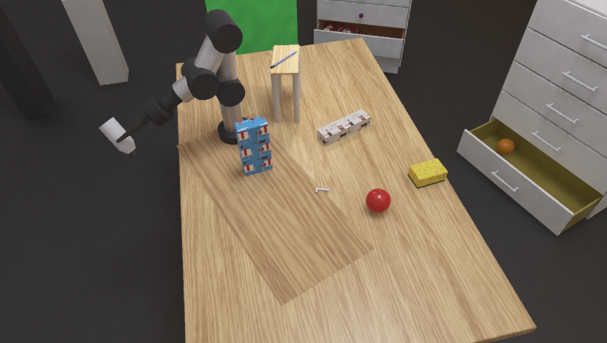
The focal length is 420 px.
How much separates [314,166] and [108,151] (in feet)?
4.78

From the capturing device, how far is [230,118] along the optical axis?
1.28 meters

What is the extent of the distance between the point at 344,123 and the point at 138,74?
189.1 cm

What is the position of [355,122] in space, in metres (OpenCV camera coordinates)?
(0.163, -0.153, 1.337)

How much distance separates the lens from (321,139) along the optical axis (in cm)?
132.5

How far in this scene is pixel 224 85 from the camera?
1174mm

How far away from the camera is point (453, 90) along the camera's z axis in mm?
2542

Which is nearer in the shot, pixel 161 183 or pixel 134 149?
pixel 134 149

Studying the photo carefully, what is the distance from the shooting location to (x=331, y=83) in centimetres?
154.3

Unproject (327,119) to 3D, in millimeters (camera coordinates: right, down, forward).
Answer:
(82, -174, 1411)

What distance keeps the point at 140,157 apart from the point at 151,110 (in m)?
1.18

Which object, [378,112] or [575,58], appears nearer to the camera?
[378,112]

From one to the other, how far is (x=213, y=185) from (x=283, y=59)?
1.425 ft

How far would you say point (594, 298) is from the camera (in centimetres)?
165.2

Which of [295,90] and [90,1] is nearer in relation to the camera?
[295,90]

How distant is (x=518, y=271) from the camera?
1.74 m

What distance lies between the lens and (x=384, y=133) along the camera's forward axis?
1.36 m
